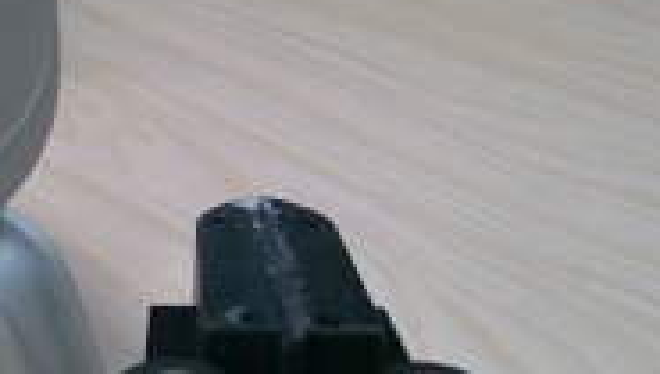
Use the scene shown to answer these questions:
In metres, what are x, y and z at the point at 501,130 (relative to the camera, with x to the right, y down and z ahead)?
(0.069, -0.023, 0.341)

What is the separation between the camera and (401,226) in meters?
0.291

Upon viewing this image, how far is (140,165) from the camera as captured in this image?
0.317 metres

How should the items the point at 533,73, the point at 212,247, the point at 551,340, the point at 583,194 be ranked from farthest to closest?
1. the point at 533,73
2. the point at 583,194
3. the point at 551,340
4. the point at 212,247

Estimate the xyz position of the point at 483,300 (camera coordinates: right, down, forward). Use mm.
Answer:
(48, 37, 262)

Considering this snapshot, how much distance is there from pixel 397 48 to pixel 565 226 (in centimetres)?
14.2

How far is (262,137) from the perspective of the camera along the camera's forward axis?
13.23 inches

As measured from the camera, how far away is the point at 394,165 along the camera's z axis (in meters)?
0.320

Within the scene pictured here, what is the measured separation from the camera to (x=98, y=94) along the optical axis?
14.24 inches

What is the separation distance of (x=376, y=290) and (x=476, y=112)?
0.120m

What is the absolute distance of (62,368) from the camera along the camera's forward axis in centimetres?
15.8

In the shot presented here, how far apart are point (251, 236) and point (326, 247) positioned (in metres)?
0.011

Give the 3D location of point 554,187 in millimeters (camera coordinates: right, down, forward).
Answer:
(82, 0, 311)

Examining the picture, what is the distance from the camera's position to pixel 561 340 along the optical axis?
25.1 centimetres

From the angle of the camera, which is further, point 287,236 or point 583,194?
point 583,194

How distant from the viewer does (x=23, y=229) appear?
0.150m

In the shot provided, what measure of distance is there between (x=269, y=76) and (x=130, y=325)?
0.549 ft

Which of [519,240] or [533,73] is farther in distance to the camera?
[533,73]

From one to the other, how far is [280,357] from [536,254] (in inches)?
8.45

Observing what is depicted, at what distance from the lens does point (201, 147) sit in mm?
329

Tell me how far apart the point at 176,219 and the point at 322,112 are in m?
0.093

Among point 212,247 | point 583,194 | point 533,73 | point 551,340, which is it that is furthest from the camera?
point 533,73

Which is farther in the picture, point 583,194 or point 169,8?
point 169,8
